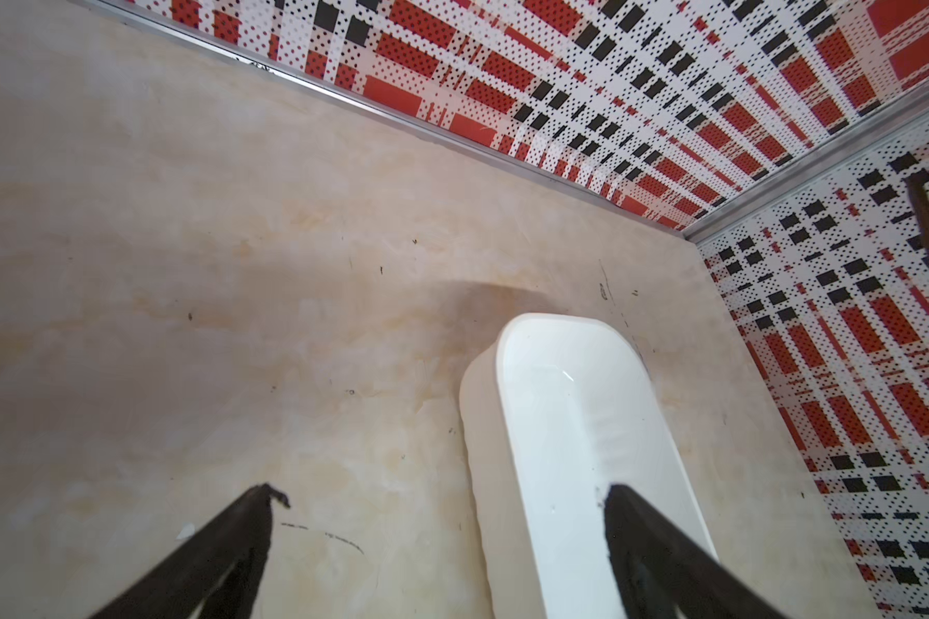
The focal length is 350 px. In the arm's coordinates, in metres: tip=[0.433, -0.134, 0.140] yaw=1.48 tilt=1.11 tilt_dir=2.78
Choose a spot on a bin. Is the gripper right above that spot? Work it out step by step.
Bin: pixel (568, 430)
Spot straight below the gripper: (322, 526)
Error right in the picture ~ 0.200 m
Error up in the picture ~ 0.071 m
Picture right, in the arm's axes = (cos(yaw), sin(yaw)) = (cos(1.48), sin(1.48)) = (0.091, 0.996)
Picture up, in the arm's axes = (-sin(yaw), cos(yaw)) = (-0.996, 0.091)
Move = error right * picture right + error up * picture up = 0.200 * (0.091, 0.996) + 0.071 * (-0.996, 0.091) = (-0.053, 0.206) m
New position = tip + move = (0.433, -0.134) + (-0.053, 0.206) = (0.380, 0.072) m
Distance to move = sqrt((-0.053)**2 + 0.206**2) = 0.213 m
Lined up (within 0.02 m)? 0.213 >= 0.02, so no
